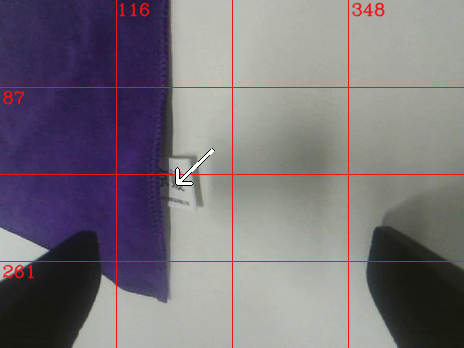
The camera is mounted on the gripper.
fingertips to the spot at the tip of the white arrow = 45 mm.
